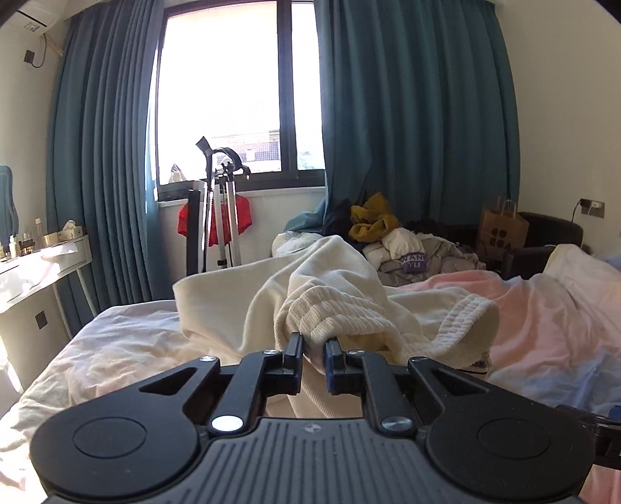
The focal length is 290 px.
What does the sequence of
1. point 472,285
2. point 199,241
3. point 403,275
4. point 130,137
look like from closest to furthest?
point 472,285, point 199,241, point 403,275, point 130,137

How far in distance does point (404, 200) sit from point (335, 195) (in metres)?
0.432

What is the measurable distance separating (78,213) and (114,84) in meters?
0.836

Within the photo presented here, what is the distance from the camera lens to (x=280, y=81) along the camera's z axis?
4.814ft

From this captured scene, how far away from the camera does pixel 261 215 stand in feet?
5.080

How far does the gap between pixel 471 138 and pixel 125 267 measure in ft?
7.380

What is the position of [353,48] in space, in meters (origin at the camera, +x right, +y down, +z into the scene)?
(0.225, -1.224, 1.228)

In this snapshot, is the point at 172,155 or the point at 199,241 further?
the point at 172,155

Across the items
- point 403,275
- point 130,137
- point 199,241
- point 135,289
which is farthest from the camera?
point 135,289

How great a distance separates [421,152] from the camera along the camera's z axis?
149.8 centimetres

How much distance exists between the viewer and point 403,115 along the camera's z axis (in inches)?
55.86

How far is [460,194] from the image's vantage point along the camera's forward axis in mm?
1574

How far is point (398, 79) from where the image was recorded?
135.3 centimetres

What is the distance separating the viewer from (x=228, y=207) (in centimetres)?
124.2

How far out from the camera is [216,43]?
134.2 centimetres

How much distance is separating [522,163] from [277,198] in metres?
1.660

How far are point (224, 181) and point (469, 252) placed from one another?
130.8cm

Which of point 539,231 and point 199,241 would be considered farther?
point 539,231

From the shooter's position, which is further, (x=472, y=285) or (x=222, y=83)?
(x=222, y=83)

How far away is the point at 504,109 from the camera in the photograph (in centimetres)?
140.3

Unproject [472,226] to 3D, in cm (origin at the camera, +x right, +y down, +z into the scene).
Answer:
(97.7, -27.4, 156.0)

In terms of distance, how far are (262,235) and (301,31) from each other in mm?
1364

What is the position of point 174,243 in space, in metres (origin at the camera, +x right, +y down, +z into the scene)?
(-0.807, -0.158, 1.539)
